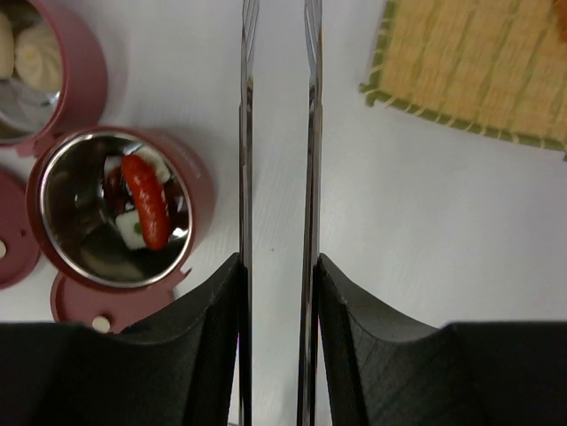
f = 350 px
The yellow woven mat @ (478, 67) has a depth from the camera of 33 centimeters.
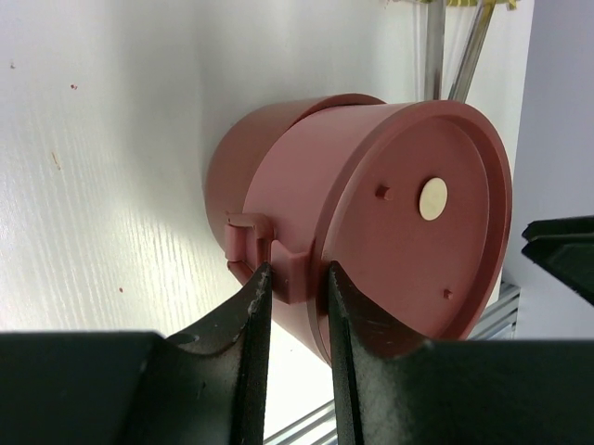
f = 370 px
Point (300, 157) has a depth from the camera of 15 centimeters.
